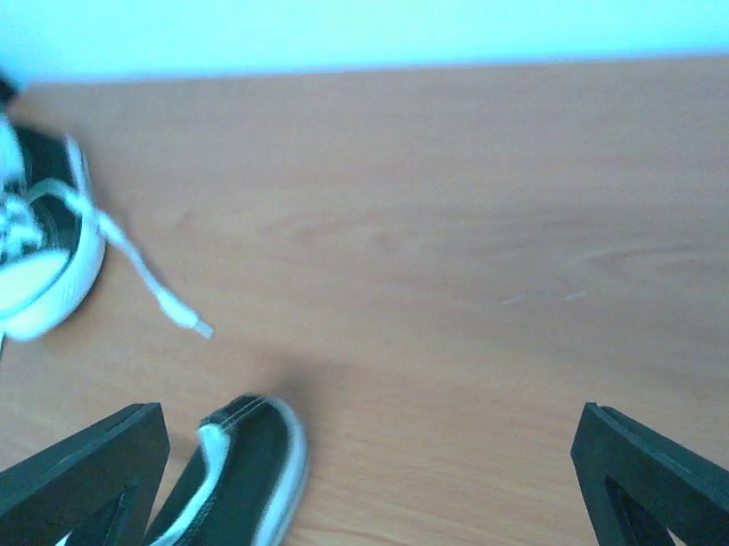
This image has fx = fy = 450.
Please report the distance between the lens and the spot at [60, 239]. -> About 383 millimetres.
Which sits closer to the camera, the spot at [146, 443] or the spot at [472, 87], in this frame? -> The spot at [146, 443].
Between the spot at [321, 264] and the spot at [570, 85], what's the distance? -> About 244 millimetres.
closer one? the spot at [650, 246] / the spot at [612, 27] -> The spot at [650, 246].
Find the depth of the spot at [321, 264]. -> About 334 millimetres.
